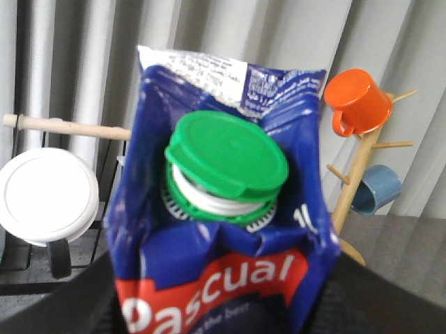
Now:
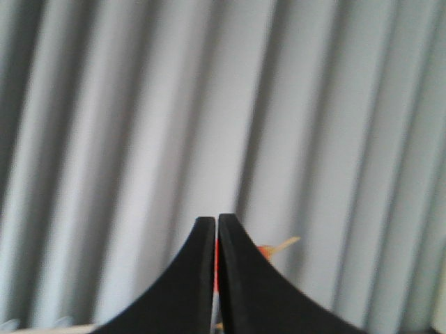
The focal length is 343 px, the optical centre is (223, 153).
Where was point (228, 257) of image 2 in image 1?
on the gripper
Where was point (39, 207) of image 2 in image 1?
[117, 15]
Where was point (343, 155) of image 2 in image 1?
out of view
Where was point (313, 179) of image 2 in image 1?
[420, 34]
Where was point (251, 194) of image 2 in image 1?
[347, 43]
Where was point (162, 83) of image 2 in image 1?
out of view
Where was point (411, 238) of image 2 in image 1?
out of view
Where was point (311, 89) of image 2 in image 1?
out of view
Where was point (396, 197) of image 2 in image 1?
out of view
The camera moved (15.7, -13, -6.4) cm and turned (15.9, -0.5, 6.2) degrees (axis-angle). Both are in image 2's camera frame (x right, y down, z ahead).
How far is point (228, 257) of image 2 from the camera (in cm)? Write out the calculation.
Match in image 1: it moves with the camera, so can't triangulate
Depth by eye ~ 8.6 cm
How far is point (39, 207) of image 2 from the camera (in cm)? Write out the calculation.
Match in image 1: (117, 15)
Lens distortion: small
Corrected for the turn = (117, 15) rotated by (-15.9, 0.5, -6.2) degrees = (118, 128)
Disparity in x = 118 - 39 = 79 px
Pixels from centre = 118 - 223 = -105 px
Depth = (focal length * move right - pixels from centre * move ahead) / disparity = (343 * 15.7 - (-105) * (-6.4)) / 79 = (5385.1 - 672) / 79 = 4713.1 / 79 = 59.7 cm
